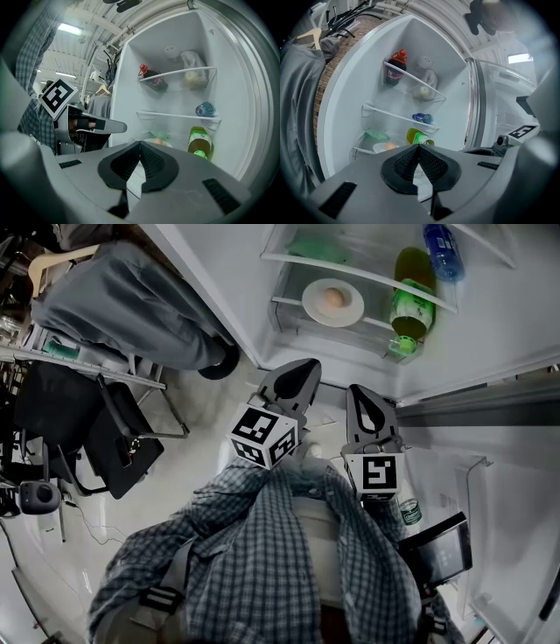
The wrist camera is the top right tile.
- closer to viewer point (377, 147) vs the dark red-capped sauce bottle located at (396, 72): point (377, 147)
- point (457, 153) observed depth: 2.5 inches
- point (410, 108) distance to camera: 22.9 inches
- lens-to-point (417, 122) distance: 11.9 inches
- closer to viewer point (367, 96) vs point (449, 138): point (367, 96)
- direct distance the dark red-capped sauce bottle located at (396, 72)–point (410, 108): 13.5 inches
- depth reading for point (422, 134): 15.3 inches
